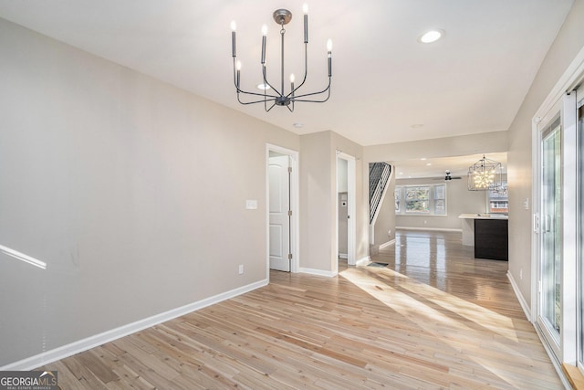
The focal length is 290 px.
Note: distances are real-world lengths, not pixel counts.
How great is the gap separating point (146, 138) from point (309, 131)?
2809 mm

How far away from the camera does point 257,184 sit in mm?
4293

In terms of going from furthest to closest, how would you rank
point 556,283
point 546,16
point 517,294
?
point 517,294
point 556,283
point 546,16

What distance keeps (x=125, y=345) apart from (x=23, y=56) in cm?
241

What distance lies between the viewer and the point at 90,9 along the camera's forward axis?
1.93 m

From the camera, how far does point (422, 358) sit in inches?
91.4

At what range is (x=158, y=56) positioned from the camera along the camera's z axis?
2541 millimetres

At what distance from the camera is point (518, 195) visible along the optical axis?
3.76 metres

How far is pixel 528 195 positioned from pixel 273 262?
389 centimetres

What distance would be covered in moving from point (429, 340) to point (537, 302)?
1157 mm

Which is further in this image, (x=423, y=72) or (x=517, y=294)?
(x=517, y=294)

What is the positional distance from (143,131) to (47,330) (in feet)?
5.98

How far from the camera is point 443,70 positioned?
2768mm

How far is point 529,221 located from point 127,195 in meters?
4.06

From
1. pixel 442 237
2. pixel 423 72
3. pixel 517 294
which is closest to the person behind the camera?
pixel 423 72

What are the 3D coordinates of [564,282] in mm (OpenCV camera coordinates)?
(1864, 600, 1996)

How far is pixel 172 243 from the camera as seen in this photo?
312 cm

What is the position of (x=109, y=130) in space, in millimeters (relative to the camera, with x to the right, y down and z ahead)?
(-1636, -582, 2621)

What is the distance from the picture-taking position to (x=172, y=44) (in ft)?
7.72

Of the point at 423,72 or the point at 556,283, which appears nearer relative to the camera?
the point at 556,283

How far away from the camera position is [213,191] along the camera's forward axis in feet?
11.8

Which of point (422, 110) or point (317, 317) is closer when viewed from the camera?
point (317, 317)

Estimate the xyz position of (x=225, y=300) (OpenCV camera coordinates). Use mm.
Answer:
(-836, 1337, 3684)
